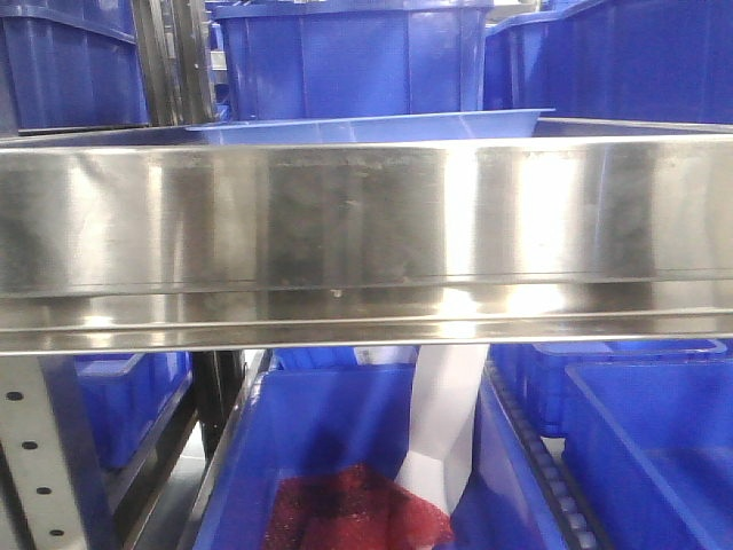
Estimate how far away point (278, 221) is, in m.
0.262
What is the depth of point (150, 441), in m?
0.968
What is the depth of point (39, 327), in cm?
30.5
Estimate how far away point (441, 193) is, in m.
0.261
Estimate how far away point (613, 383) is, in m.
0.919
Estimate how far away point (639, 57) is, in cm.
62.8
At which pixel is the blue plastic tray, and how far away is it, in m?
(501, 122), 0.500 m
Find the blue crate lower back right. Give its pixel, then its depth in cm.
(540, 369), 99.3 cm
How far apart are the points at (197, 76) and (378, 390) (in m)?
0.640
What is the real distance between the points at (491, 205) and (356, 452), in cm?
73.0
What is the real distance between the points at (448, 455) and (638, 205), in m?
0.685
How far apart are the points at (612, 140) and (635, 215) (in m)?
0.038
